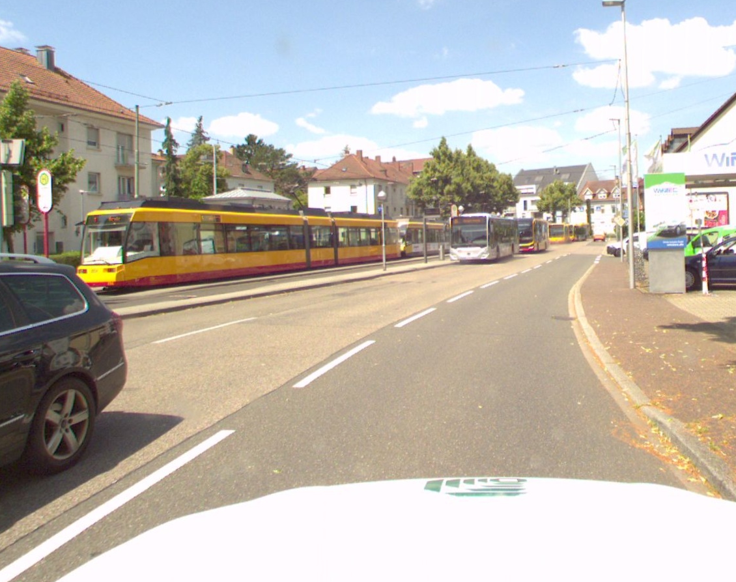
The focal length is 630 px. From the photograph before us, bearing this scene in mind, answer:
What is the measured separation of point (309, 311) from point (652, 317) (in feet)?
23.9

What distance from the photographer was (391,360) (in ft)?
27.3

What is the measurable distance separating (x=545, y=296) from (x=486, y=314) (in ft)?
15.5

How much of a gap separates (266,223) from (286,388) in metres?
24.2

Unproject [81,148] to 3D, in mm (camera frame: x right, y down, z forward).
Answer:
(-17797, -9055, 42902)

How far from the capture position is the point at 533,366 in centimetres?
753

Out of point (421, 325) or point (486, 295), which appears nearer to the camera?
point (421, 325)

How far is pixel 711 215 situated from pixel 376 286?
36347 millimetres

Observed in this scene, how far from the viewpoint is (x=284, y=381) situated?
24.4ft

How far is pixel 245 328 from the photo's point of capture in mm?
11844

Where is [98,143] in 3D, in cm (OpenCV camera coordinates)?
(-1732, -972, 4415)

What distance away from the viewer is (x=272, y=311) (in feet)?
48.5

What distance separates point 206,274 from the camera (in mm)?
26444

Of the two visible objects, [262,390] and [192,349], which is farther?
[192,349]

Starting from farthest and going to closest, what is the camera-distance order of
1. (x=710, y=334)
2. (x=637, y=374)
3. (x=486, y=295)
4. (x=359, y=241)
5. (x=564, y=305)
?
1. (x=359, y=241)
2. (x=486, y=295)
3. (x=564, y=305)
4. (x=710, y=334)
5. (x=637, y=374)

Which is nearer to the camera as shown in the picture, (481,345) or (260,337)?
(481,345)

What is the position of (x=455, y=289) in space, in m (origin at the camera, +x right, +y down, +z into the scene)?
(2.75, -0.04, 19.05)

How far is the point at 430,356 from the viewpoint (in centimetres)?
855

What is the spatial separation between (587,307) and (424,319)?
157 inches

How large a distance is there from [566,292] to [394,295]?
507cm

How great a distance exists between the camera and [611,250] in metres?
43.9

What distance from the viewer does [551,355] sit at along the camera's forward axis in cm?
830

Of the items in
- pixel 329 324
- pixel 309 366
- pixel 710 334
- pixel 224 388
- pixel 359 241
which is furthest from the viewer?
pixel 359 241
